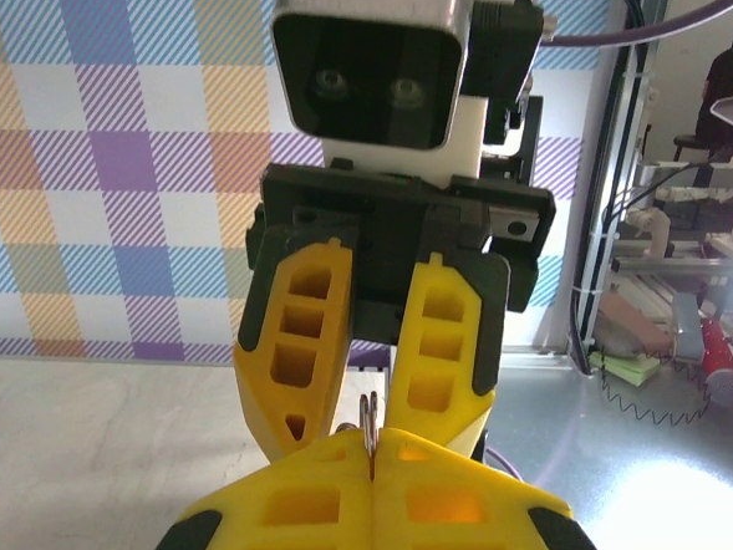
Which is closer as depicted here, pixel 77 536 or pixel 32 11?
pixel 77 536

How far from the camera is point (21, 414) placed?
643mm

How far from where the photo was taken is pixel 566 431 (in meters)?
0.625

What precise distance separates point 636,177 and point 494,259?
624 mm

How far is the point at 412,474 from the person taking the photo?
7.3cm

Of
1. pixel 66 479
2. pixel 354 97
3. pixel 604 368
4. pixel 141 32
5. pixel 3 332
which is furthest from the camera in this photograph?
pixel 3 332

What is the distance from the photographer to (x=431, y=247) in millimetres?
140

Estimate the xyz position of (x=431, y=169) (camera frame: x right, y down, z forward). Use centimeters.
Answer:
(2.2, -3.6, 16.8)

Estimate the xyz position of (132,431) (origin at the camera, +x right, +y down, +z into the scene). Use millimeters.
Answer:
(-298, 199, 620)

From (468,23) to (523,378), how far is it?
2.282ft

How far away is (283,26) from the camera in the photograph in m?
0.105

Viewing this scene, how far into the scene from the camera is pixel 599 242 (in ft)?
2.279

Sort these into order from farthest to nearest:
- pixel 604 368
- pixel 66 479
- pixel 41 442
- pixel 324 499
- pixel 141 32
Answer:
pixel 604 368 > pixel 141 32 > pixel 41 442 > pixel 66 479 > pixel 324 499

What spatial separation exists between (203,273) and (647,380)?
69.7 centimetres

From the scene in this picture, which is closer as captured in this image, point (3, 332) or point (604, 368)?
point (604, 368)

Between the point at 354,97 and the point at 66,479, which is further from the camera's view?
the point at 66,479

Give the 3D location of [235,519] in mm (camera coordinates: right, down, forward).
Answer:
(-17, 31, 63)

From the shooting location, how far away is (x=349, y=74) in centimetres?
11.5

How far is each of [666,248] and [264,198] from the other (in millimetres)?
1232

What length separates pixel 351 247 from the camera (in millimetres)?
141

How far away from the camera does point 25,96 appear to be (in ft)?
2.227

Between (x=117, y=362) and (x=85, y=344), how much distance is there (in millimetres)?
132

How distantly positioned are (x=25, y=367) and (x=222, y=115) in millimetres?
489
